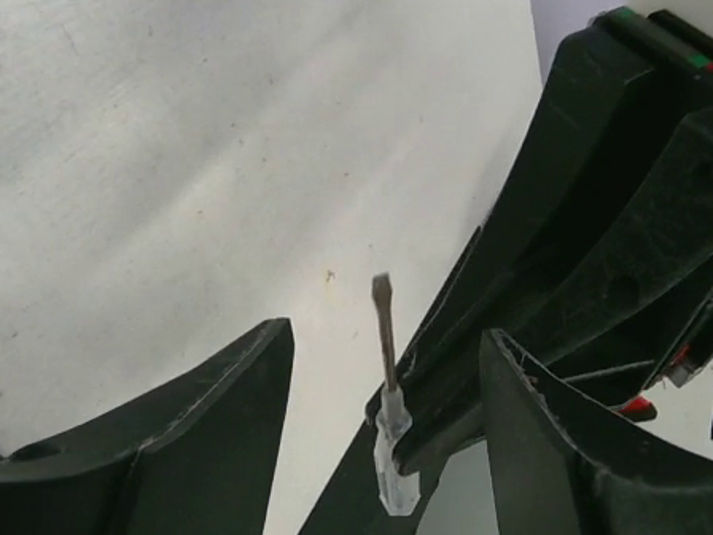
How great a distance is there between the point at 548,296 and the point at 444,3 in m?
0.370

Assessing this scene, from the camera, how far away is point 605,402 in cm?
18.2

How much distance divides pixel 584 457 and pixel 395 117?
1.208ft

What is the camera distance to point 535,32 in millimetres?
665

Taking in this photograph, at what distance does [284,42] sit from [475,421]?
22.8cm

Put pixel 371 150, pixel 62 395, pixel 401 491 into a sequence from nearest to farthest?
pixel 401 491, pixel 62 395, pixel 371 150

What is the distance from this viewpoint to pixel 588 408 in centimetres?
9.2

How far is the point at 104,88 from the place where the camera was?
0.787ft

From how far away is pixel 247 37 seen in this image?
0.298 m

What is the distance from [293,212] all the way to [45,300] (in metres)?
0.140

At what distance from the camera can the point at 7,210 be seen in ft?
0.704

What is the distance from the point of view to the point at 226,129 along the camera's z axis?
293 millimetres

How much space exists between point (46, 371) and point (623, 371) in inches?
7.69

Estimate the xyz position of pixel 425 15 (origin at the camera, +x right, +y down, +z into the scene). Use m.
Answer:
(0.050, -0.179, 0.441)

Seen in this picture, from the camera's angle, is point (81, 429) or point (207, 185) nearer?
point (81, 429)

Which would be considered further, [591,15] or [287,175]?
[591,15]

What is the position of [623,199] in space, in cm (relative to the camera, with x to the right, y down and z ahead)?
(6.9, -1.8, 15.7)

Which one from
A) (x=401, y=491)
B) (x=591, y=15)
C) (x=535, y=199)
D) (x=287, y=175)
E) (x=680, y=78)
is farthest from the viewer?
(x=591, y=15)

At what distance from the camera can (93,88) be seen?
0.236 meters

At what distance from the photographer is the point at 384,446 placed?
0.177 meters

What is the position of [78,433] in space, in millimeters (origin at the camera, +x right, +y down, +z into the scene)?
(-37, 22, 85)

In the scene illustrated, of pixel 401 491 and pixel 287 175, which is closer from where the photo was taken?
pixel 401 491
